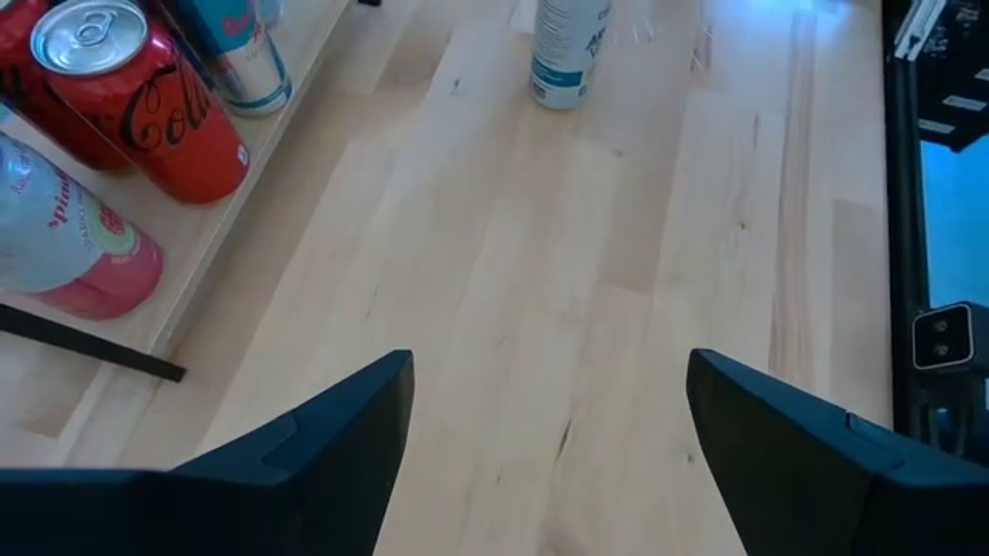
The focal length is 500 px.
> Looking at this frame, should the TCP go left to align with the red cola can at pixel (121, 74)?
Yes
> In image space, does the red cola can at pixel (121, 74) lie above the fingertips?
Yes
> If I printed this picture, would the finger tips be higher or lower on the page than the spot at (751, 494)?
Higher
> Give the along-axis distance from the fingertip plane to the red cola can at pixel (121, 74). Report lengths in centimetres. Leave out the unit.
17.6
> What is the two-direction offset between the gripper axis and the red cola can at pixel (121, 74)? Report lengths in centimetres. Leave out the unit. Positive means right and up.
[-20.3, 6.9]
